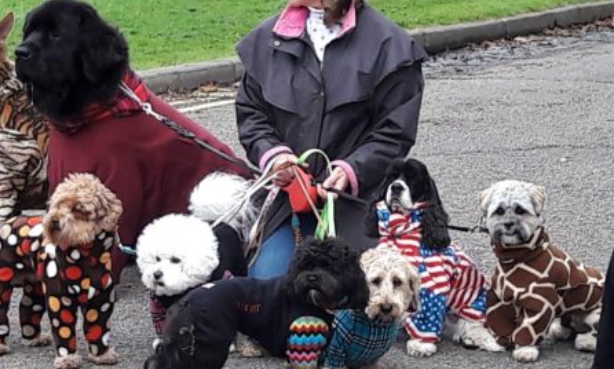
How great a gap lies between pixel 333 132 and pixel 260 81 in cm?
41

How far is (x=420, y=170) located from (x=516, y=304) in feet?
2.10

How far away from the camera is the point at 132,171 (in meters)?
6.15

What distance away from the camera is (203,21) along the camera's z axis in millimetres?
13761

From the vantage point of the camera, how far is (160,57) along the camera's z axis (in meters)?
11.9

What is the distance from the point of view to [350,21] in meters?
6.07

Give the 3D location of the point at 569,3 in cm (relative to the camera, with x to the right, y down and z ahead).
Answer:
(270, -186, 1484)

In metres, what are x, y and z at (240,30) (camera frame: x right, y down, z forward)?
(-0.61, -1.40, 13.19)

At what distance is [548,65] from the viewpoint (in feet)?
40.4

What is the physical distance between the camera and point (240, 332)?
5.25 metres

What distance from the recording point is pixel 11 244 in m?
5.58

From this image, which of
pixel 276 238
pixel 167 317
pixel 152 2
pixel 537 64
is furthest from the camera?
pixel 152 2

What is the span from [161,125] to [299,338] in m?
1.60

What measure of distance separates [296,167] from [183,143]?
66 centimetres

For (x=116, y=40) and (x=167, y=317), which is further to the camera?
(x=116, y=40)

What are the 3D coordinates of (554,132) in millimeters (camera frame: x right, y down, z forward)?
(1649, -344, 9640)

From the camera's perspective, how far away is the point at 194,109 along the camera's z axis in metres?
10.4

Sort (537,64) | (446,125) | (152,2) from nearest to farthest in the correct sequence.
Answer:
(446,125), (537,64), (152,2)

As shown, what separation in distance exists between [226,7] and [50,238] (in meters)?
9.38

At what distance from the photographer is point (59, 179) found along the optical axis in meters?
6.18

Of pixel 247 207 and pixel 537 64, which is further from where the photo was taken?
pixel 537 64

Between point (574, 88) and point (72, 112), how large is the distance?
5.95 metres

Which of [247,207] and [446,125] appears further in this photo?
[446,125]
